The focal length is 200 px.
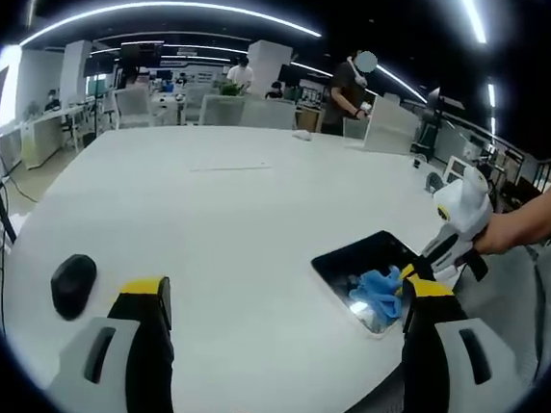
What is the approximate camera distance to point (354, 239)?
0.401m

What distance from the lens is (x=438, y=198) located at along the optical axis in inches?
8.57

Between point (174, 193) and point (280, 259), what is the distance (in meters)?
0.297

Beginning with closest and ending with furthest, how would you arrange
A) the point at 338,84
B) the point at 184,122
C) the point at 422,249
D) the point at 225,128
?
the point at 422,249
the point at 225,128
the point at 338,84
the point at 184,122

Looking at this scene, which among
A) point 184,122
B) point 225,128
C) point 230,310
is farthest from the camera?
point 184,122

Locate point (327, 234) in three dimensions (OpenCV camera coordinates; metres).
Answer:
(0.104, 0.057, 0.404)

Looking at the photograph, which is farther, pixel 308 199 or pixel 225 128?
pixel 225 128

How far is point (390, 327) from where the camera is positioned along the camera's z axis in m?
0.225

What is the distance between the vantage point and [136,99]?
150.9cm

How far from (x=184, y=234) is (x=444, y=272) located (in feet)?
1.360

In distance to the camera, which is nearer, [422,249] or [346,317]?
[346,317]

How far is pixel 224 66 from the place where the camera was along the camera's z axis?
5014mm

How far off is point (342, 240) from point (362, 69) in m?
1.751

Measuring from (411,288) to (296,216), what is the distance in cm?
36.4

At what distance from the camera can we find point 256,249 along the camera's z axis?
33.7 centimetres

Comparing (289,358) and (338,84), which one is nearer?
(289,358)

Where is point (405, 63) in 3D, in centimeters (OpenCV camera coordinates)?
(337.2, -374.2, 352.7)

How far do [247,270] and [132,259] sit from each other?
0.189m

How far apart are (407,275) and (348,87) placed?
5.735ft

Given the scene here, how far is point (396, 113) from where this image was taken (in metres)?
1.167

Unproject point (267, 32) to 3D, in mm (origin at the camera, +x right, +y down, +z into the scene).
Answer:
(-294, -4776, 4088)

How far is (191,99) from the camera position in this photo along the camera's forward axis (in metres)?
2.510

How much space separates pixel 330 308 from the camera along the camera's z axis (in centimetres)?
25.3
